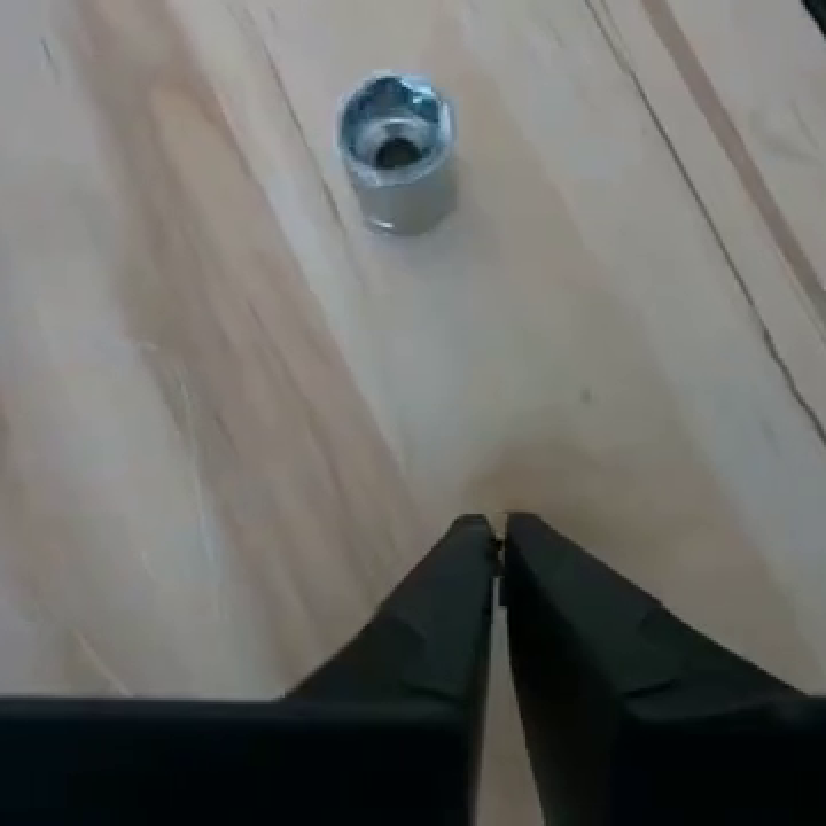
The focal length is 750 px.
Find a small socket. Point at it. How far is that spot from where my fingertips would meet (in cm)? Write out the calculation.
Where the fingertips would meet: pixel (505, 549), depth ≈ 11.0 cm
Small socket: pixel (398, 127), depth ≈ 11.5 cm
Ahead = object depth − fingertip depth = 11.5 − 11.0 = 0.5 cm
Right of the fingertips ≈ -1.6 cm
Down from the fingertips ≈ -6.4 cm
Distance = √(ahead² + right² + down²) = √(0.5² + (-1.6)² + (-6.4)²) = 6.6 cm
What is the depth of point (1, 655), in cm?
11.6
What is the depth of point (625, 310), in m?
0.119
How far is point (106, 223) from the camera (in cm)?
12.5
